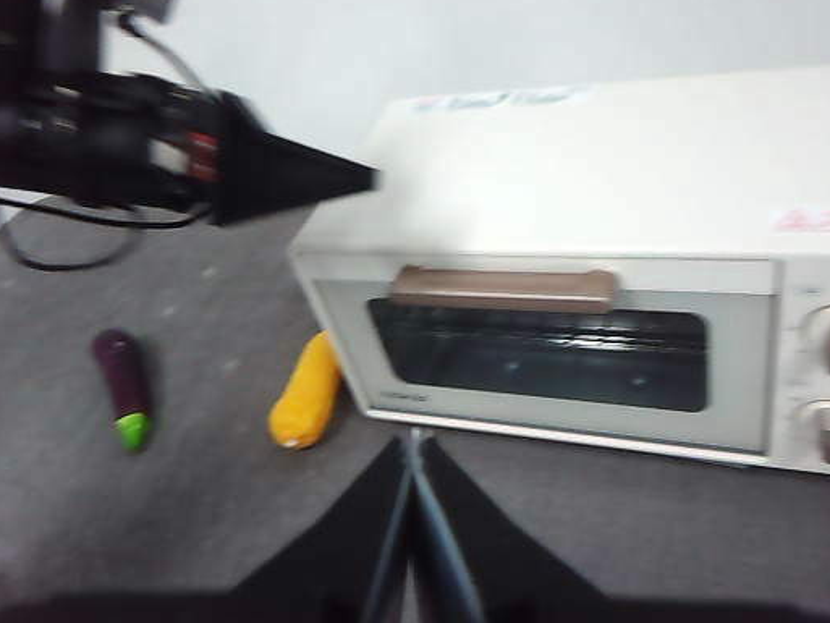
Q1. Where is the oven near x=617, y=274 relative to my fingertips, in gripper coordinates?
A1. Right by 11.1 centimeters, down by 5.5 centimeters, forward by 27.1 centimeters

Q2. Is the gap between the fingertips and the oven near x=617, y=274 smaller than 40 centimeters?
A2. Yep

